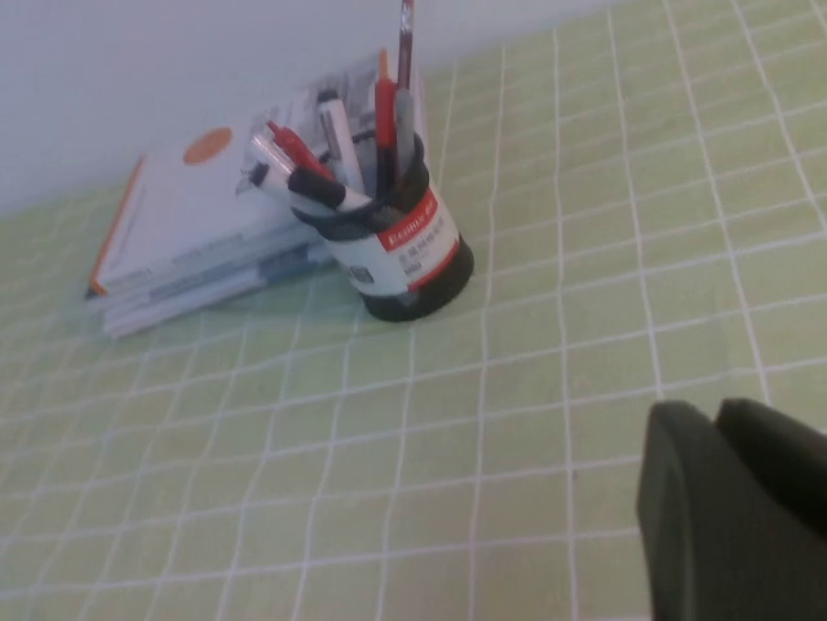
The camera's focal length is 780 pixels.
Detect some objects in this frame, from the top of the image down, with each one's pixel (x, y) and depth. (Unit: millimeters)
1. marker pen: [384, 88]; 476 mm
2. marker pen: [403, 111]; 468 mm
3. marker pen: [332, 114]; 490 mm
4. marker pen: [286, 139]; 465 mm
5. marker pen: [265, 150]; 463 mm
6. marker pen: [304, 189]; 432 mm
7. white book: [184, 207]; 634 mm
8. black pen holder cup: [405, 254]; 479 mm
9. white book: [251, 254]; 596 mm
10. white book: [122, 322]; 636 mm

